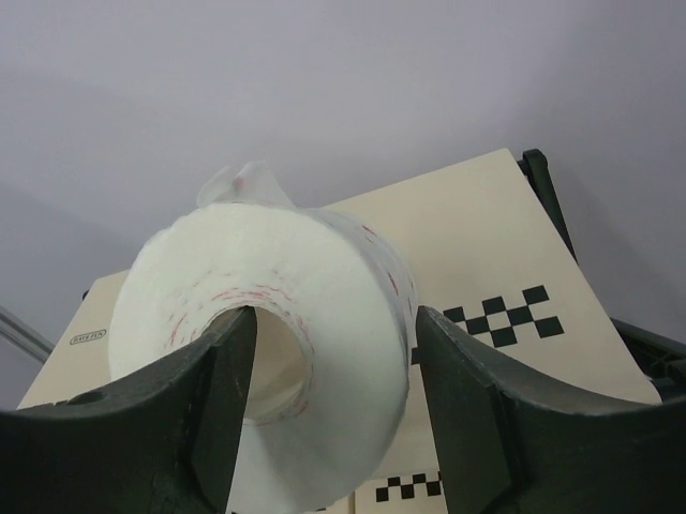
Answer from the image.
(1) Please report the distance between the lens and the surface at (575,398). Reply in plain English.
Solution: Maybe 0.070 metres.
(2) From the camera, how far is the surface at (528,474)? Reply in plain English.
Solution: It's about 0.064 metres away.
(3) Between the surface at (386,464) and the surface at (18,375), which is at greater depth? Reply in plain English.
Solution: The surface at (18,375) is the more distant one.
